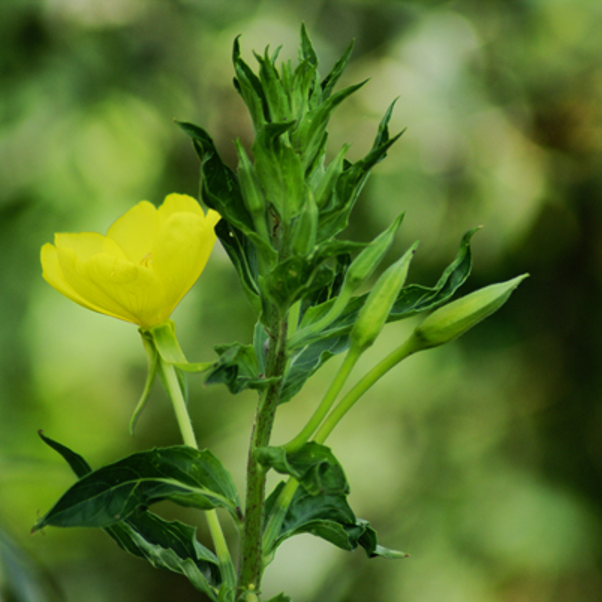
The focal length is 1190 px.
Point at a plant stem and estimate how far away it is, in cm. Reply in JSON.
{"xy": [255, 469], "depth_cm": 23.7}
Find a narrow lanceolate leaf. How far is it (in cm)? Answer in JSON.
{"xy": [144, 488], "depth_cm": 24.0}
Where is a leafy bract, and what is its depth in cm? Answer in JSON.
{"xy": [405, 298], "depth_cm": 27.3}
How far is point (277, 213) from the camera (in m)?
0.254
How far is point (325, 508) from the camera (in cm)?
25.6
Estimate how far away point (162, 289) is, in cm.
25.2
